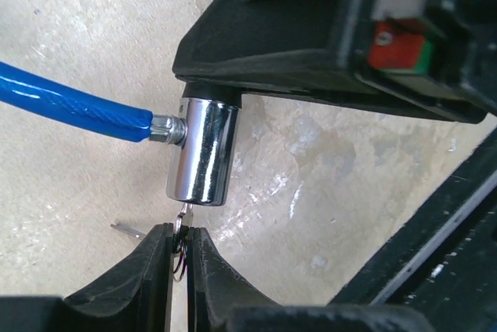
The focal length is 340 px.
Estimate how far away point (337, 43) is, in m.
0.062
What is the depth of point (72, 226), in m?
0.172
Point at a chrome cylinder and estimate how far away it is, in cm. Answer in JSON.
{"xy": [202, 157], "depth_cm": 12.6}
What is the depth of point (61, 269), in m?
0.172
